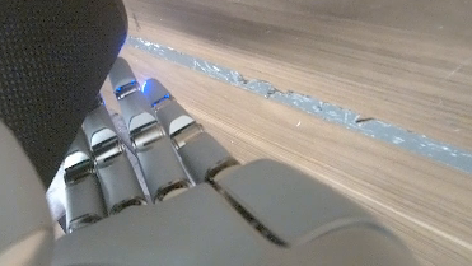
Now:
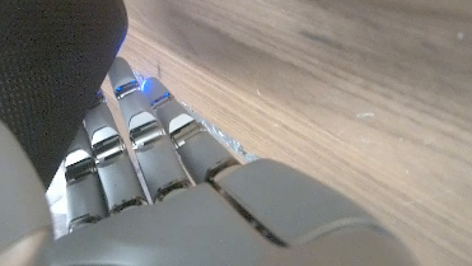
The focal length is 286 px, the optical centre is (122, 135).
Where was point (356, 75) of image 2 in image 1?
out of view
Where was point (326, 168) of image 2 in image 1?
[336, 64]
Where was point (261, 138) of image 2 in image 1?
[255, 55]
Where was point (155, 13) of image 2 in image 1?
out of view
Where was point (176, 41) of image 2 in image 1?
out of view
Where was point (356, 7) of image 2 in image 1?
out of view
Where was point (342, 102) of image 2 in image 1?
out of view
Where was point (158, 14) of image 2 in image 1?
out of view
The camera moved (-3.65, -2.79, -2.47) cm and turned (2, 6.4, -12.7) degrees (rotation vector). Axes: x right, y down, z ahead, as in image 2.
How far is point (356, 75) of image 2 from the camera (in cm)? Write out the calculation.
Match in image 1: out of view, so can't triangulate
Depth by eye ≈ 15.2 cm
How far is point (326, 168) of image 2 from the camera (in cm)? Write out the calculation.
Match in image 1: (336, 64)
Lens distortion: small, but non-square pixels can throw off triangulation
Depth by eye ≈ 20.6 cm
